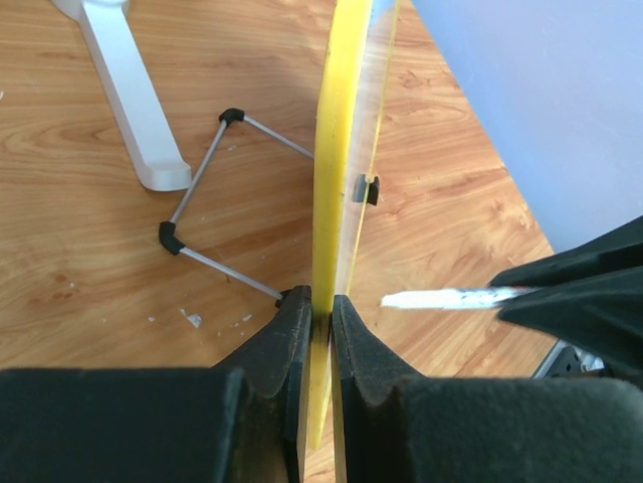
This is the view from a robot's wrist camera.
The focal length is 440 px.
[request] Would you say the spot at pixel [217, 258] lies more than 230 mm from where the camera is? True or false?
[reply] True.
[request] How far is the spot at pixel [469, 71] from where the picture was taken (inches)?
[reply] 31.6 in.
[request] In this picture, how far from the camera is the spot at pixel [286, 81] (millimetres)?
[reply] 464 mm.
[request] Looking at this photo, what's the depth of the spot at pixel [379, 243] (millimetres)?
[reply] 448 mm.
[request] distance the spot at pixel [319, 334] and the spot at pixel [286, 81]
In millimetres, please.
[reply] 393 mm.
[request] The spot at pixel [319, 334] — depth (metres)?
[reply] 0.126 m.
